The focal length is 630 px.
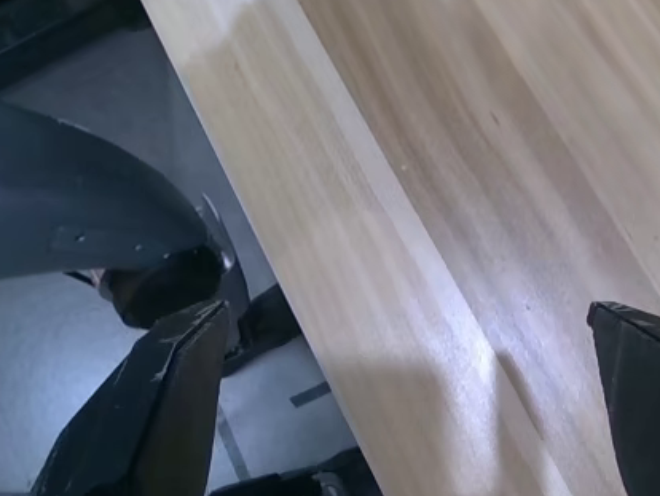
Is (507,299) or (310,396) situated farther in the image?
(310,396)

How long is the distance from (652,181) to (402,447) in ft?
0.40

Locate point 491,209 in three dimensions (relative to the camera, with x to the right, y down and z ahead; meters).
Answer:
(0.055, -0.013, 0.212)

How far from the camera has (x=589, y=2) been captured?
0.23 meters

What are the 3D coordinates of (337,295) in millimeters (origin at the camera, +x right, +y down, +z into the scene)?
(3, 16, 212)

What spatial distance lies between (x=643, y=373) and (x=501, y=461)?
0.10 m

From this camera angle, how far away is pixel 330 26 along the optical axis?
0.784 feet

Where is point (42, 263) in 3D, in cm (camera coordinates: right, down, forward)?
(-16.6, 1.0, 37.3)

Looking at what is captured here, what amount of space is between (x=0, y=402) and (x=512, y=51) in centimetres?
87.1

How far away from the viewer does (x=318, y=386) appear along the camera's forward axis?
0.79m

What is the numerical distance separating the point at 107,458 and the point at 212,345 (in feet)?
0.13

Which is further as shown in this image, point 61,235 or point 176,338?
point 61,235

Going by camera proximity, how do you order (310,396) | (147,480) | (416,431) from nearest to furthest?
1. (147,480)
2. (416,431)
3. (310,396)

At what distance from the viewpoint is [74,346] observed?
87.5cm

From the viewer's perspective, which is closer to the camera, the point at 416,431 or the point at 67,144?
the point at 416,431

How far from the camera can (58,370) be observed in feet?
2.85

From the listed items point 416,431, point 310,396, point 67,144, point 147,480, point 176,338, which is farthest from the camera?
point 310,396

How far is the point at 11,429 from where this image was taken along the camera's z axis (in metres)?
0.86

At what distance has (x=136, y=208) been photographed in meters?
0.40

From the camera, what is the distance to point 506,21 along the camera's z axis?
23.0cm

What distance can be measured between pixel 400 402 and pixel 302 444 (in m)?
0.61

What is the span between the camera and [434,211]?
8.47 inches

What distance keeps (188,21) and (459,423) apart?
0.582 feet
